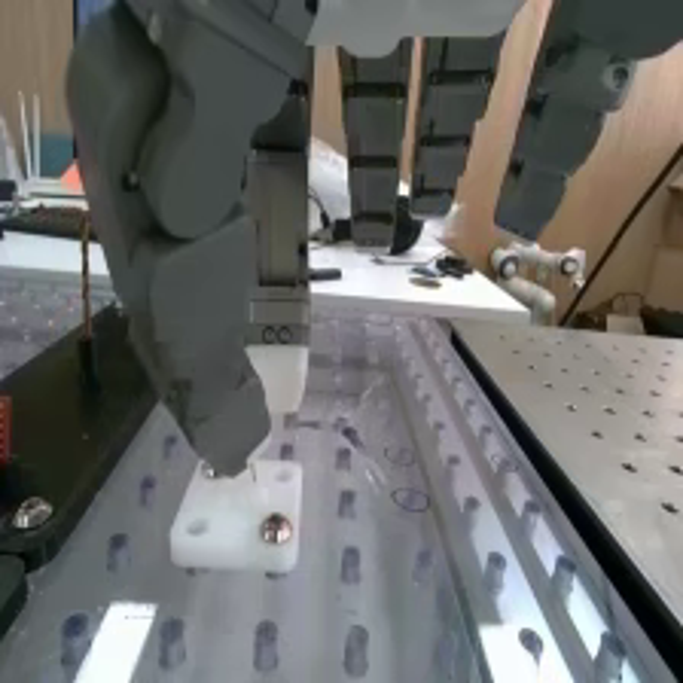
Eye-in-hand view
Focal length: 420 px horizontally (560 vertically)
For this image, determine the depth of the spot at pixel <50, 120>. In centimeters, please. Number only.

250.0

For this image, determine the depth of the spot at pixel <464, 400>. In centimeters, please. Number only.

23.5

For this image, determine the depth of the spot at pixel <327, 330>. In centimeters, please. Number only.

30.9

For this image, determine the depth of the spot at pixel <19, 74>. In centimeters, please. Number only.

245.1

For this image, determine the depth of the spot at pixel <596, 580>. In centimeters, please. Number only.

13.5

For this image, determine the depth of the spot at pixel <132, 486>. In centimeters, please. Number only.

15.1

